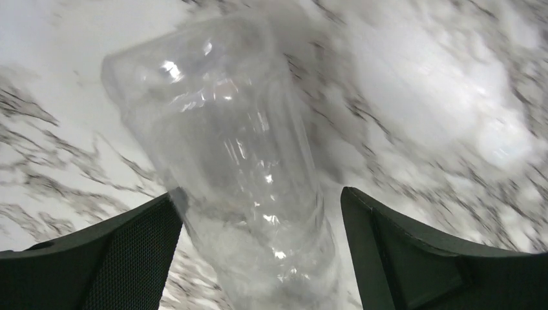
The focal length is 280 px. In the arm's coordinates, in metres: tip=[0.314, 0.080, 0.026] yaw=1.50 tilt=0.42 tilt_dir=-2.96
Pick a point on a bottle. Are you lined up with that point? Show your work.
Bottle: pixel (198, 86)
Spot straight below the gripper: (265, 184)
Gap right in the picture ≈ -0.031 m
Gap up in the picture ≈ 0.054 m
Picture right, in the arm's axes = (cos(yaw), sin(yaw)) = (cos(1.50), sin(1.50)) = (0.071, 0.997)
Picture up, in the arm's axes = (-sin(yaw), cos(yaw)) = (-0.997, 0.071)
Move = gap right · picture right + gap up · picture up = -0.031 · (0.071, 0.997) + 0.054 · (-0.997, 0.071) = (-0.056, -0.027) m
Goal = tip + move = (0.314, 0.080) + (-0.056, -0.027) = (0.258, 0.053) m
Length of the move = √((-0.056)² + (-0.027)²) = 0.062 m
Lined up (within 0.02 m)? 0.062 ≥ 0.02, so no
